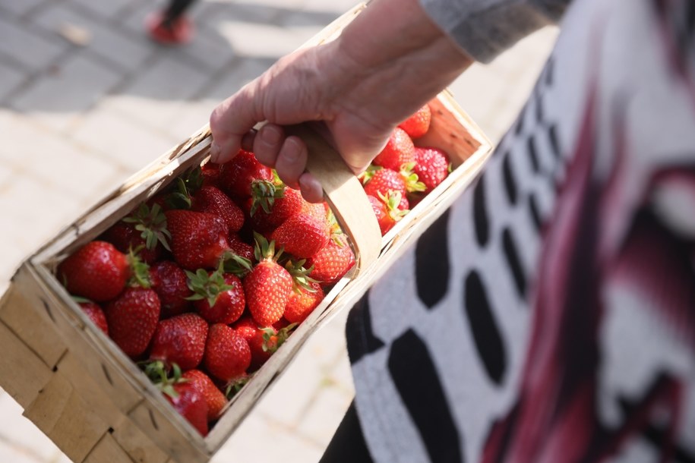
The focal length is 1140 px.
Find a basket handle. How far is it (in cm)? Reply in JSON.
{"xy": [342, 195], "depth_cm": 73.4}
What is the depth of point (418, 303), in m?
0.62
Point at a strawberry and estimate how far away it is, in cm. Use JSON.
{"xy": [266, 285], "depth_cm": 77.1}
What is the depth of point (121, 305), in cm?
71.5
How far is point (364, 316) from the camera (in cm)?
65.6
